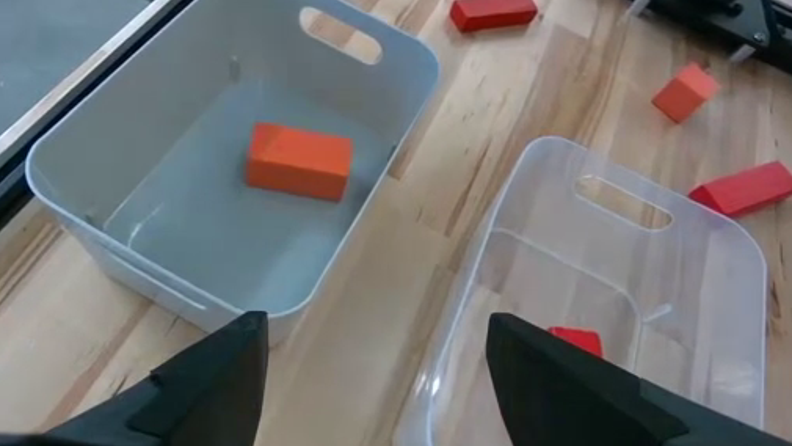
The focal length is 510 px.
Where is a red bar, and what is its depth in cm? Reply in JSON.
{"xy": [493, 11], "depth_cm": 43.5}
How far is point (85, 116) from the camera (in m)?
0.238
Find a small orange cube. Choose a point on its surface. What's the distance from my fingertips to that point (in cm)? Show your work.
Where the fingertips would meet: pixel (388, 338), depth ≈ 11.0 cm
Small orange cube: pixel (684, 91), depth ≈ 41.9 cm
Forward = object depth − fingertip depth = 41.9 − 11.0 = 30.9 cm
Right of the fingertips ≈ 27.6 cm
Down from the fingertips ≈ -15.1 cm
Total distance = √(forward² + right² + down²) = √(30.9² + 27.6² + (-15.1)²) = 44.1 cm
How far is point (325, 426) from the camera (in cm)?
26.9
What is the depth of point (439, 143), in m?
0.373
